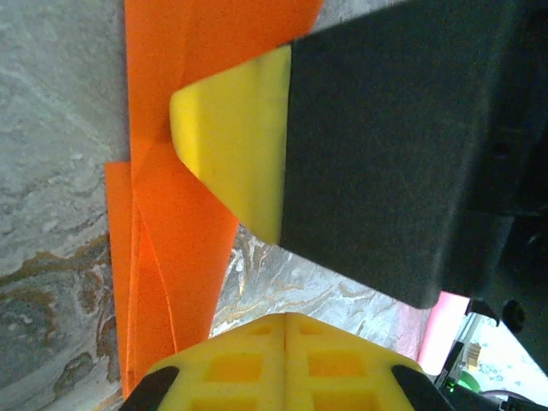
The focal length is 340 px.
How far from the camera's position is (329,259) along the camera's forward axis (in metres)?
0.063

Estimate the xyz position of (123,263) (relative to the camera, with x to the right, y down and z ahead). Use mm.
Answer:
(-38, 14, 83)

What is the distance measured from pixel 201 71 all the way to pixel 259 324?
0.067 m

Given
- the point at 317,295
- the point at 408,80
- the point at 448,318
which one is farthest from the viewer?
the point at 448,318

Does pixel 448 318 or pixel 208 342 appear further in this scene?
pixel 448 318

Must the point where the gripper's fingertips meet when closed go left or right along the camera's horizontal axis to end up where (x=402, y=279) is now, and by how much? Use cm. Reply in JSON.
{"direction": "right", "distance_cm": 2.2}

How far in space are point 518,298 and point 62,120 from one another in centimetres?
9.8

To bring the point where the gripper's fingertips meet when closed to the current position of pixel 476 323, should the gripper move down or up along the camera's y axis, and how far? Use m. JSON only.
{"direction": "down", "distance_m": 0.172}

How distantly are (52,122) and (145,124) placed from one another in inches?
0.75

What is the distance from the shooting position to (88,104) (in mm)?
71

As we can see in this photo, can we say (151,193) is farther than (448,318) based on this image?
No

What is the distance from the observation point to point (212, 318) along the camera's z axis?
10.7 cm

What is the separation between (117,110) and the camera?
0.076 m

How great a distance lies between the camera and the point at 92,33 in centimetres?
6.9

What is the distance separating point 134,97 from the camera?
7.7 centimetres

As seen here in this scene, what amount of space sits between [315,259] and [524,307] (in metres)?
0.041

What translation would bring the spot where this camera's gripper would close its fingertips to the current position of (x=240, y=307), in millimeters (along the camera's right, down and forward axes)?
(-15, 1, 26)

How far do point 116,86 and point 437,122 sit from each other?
66 millimetres

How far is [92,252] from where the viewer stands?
0.077m

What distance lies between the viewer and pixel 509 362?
2.092 ft

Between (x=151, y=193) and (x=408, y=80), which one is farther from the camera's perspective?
(x=151, y=193)

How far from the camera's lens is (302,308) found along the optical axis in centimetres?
15.0

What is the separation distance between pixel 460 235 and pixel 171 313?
0.077 metres

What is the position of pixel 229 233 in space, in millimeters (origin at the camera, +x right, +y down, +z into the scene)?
(-15, 9, 105)

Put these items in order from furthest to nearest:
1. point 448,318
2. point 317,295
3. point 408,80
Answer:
point 448,318 > point 317,295 > point 408,80

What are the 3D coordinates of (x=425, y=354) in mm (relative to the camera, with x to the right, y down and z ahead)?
(142, 142, 319)

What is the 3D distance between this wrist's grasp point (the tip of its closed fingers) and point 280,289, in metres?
0.042
